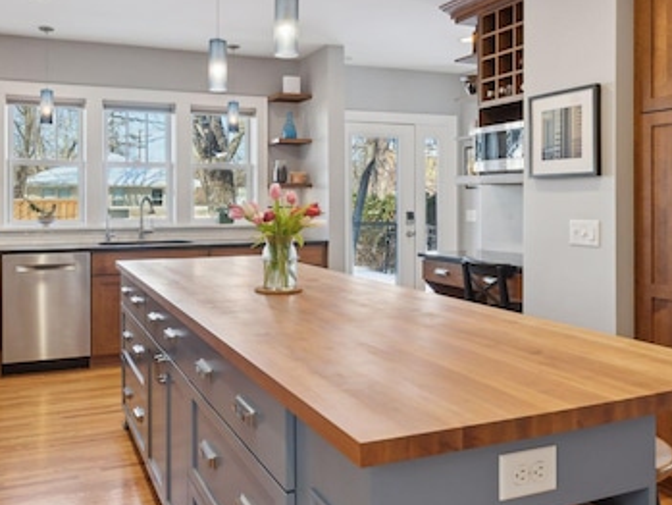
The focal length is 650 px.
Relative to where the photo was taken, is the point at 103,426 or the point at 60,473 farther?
the point at 103,426

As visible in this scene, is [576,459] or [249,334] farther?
[249,334]

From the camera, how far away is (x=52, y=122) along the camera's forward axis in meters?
5.35

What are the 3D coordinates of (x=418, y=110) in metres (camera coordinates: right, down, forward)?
(0.87, -1.53, 6.99)

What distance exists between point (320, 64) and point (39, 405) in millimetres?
3644

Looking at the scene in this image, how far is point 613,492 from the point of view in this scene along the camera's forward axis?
130 centimetres

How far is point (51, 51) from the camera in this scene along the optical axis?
5199 millimetres

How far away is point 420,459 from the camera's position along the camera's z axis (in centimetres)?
109

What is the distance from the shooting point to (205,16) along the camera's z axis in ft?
15.2

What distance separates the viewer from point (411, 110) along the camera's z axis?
6.95 m

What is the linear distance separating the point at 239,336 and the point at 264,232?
779 millimetres

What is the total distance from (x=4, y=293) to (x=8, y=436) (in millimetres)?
1493

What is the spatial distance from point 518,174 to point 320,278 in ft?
5.75

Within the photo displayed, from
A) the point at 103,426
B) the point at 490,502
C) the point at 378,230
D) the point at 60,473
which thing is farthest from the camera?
the point at 378,230

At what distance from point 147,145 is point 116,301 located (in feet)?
5.13

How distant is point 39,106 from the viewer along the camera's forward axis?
5266 millimetres

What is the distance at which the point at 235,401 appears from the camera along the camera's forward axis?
5.18 ft

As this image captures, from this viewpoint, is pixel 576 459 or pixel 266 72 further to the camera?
pixel 266 72

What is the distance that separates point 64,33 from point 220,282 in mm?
3484

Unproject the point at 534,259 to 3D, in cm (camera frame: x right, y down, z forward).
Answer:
(105, 3, 359)

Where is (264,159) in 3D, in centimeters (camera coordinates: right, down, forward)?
(-69, -89, 606)

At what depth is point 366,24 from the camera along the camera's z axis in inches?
199

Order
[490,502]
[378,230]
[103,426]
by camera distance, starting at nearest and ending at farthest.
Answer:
[490,502] < [103,426] < [378,230]
